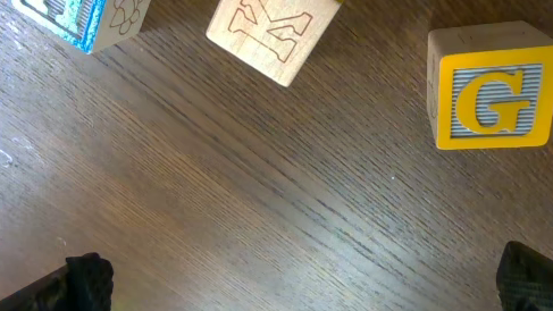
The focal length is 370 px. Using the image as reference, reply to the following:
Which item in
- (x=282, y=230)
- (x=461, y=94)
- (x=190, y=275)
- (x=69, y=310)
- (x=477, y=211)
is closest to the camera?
(x=69, y=310)

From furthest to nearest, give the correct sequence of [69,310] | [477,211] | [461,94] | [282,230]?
[282,230], [477,211], [461,94], [69,310]

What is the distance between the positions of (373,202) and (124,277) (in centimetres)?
16.9

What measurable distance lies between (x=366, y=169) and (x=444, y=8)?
7.0 cm

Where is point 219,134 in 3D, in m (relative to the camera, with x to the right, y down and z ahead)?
(-0.025, -0.009, 0.166)

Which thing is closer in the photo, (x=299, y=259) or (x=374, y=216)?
(x=374, y=216)

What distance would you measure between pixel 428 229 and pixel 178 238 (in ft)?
0.432

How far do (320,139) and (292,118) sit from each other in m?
0.015

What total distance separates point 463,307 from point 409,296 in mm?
27

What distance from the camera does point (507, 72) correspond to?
0.318 ft

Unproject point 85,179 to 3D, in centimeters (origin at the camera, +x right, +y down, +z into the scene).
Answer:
(-10.2, 1.3, 20.3)

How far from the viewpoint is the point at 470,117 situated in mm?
106

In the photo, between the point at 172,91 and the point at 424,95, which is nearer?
the point at 424,95

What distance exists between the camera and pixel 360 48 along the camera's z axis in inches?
5.18

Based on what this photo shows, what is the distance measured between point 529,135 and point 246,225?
0.131 meters

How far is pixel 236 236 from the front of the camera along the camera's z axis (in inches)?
7.77

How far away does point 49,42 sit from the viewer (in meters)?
0.163

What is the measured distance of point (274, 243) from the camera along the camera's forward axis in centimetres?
19.3

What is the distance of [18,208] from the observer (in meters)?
0.231

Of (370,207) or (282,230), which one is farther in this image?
(282,230)

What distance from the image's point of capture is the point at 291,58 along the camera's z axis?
4.36 inches

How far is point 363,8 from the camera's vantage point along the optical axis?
0.124m

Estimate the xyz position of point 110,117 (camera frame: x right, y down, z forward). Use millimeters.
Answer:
(-78, -18, 176)
